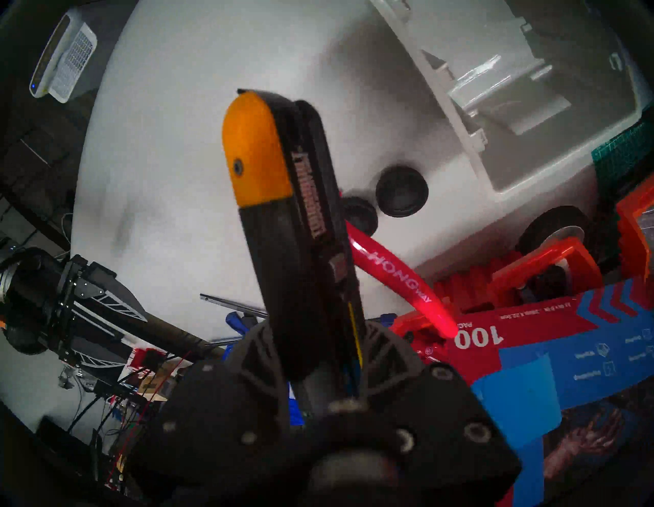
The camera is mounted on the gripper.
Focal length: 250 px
Q: How much deeper does the point at x=111, y=357 sit in the image than the point at x=251, y=173? (in centimetres) No need to be exact.
A: 21
Q: Estimate how far from the lens the point at x=452, y=340 is. (in centimetres) No need to be exact.
A: 20
Q: Camera distance of the point at x=179, y=221? (in centimetres) No need to be exact.
A: 35
Q: Give me the range from the camera to the point at x=338, y=50. (in centimetres) No need to be exact.
A: 20
Q: How far back from the lens is the point at x=483, y=79? (in centimetres) No need to be exact.
A: 20
